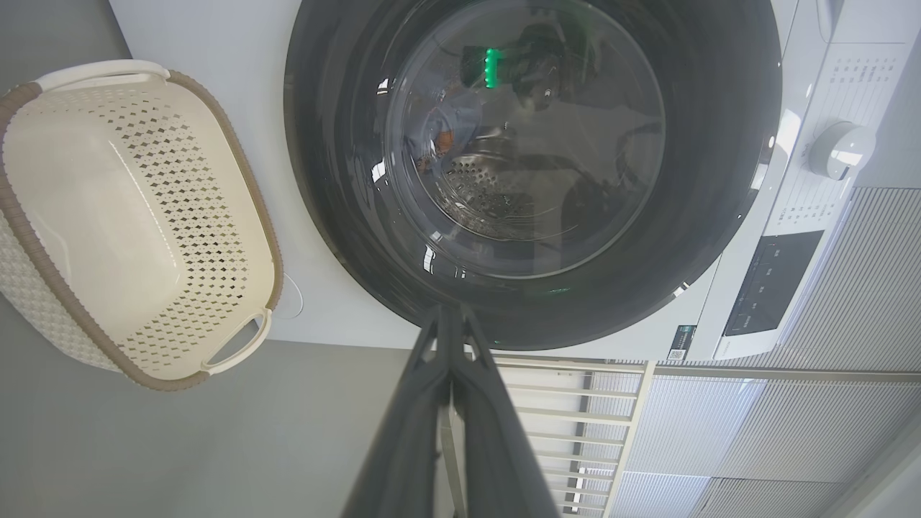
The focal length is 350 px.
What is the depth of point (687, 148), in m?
0.319
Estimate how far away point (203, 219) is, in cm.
43.7
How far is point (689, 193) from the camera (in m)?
0.331
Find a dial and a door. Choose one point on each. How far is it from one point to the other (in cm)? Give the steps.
Dial: pixel (835, 147), depth ~ 31.2 cm
Door: pixel (332, 179), depth ~ 37.3 cm
Difference across the image ~ 49.3 cm
Depth difference = 37.3 - 31.2 = 6.1 cm
Straight-line distance = sqrt(difference across the image**2 + depth difference**2) = sqrt(49.3**2 + 6.1**2) = 49.7 cm
